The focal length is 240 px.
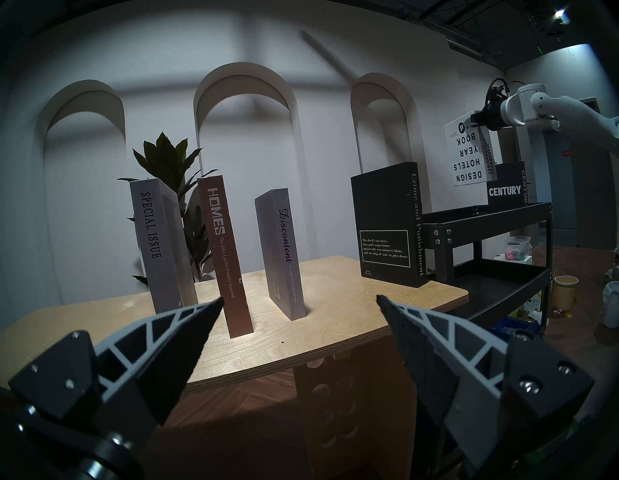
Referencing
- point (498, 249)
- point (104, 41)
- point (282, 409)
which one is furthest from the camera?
point (498, 249)

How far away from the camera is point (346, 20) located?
193.1 cm

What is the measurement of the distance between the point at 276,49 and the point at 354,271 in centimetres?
198.4

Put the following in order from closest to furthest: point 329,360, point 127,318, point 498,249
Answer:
point 127,318, point 329,360, point 498,249

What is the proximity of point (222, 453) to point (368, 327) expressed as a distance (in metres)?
1.047

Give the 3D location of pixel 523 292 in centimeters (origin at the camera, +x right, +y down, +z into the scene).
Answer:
(69.9, 17.1, 62.7)

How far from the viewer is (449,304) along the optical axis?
0.407 m

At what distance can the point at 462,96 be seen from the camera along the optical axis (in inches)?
95.31

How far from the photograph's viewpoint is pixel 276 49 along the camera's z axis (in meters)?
1.740

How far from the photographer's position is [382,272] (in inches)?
22.56

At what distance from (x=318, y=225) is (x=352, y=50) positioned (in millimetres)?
1667

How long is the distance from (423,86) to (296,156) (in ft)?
5.315

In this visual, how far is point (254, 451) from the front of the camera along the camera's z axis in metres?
0.871

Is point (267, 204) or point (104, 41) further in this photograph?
point (104, 41)

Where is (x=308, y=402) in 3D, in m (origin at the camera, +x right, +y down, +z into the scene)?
(0.018, 0.486, 0.654)

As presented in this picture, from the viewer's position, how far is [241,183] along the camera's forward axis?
1888 millimetres

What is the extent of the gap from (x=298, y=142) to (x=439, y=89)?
1805mm

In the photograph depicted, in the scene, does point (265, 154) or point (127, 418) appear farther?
point (265, 154)

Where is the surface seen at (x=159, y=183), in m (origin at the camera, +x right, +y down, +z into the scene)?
(-0.203, -0.078, 0.316)

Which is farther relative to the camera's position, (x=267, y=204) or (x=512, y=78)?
(x=512, y=78)

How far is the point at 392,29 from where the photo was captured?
2103 millimetres

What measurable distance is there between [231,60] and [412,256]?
1976 millimetres

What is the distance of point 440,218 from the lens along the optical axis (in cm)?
93.8
